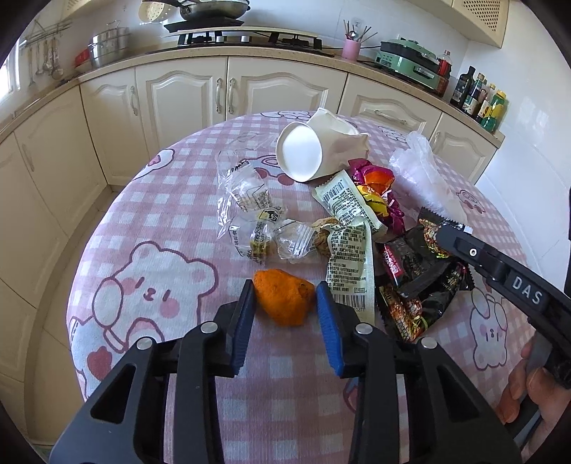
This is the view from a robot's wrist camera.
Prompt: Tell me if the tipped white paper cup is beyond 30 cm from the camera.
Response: No.

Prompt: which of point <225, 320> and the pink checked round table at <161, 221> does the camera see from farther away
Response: The pink checked round table at <161, 221>.

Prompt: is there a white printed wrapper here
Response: Yes.

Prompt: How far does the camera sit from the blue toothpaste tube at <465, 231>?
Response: I'd need a view that shows the blue toothpaste tube, and this one doesn't.

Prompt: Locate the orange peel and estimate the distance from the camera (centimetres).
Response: <284, 302>, 11.1 cm

